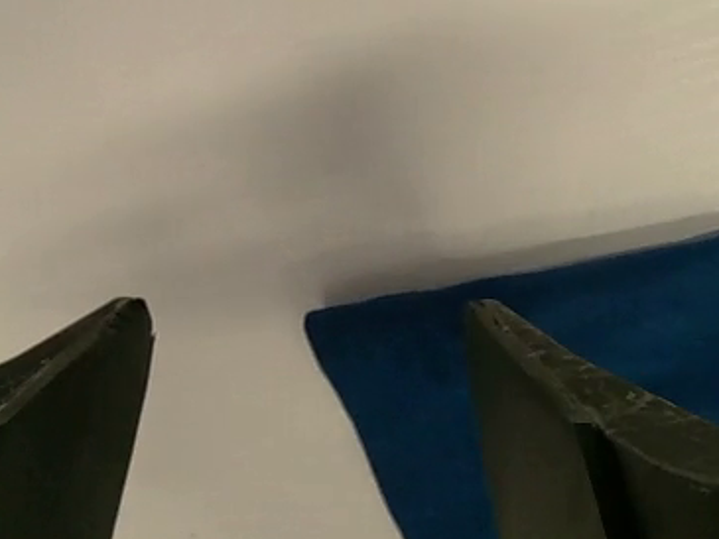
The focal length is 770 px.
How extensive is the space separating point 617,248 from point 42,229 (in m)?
0.138

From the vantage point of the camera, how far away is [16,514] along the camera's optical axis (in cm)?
8.9

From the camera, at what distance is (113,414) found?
126 millimetres

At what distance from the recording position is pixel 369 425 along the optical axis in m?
0.188

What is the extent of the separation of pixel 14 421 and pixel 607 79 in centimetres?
11.7

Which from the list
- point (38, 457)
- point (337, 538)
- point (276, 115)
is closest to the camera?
point (38, 457)

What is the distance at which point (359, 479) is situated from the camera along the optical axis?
199 millimetres

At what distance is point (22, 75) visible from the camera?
0.177 meters

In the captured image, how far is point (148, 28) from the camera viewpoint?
6.48 inches

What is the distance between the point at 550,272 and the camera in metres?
0.164

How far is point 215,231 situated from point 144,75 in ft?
0.128

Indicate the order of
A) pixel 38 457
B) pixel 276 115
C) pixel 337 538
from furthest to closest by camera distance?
pixel 337 538, pixel 276 115, pixel 38 457

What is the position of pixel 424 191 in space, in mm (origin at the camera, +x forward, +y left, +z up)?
(164, -14, 17)

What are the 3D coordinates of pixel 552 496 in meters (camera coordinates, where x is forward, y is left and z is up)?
(0.094, -0.023, -0.027)

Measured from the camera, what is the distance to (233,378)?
0.196 m

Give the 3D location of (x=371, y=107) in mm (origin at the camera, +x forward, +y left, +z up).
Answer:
(159, -2, 34)

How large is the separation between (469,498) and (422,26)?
0.111m

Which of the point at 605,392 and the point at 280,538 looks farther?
the point at 280,538

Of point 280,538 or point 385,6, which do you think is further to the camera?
point 280,538

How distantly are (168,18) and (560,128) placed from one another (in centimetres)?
8.6

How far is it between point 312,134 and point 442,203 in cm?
3.2

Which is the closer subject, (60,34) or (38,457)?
(38,457)

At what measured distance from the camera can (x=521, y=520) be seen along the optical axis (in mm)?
111
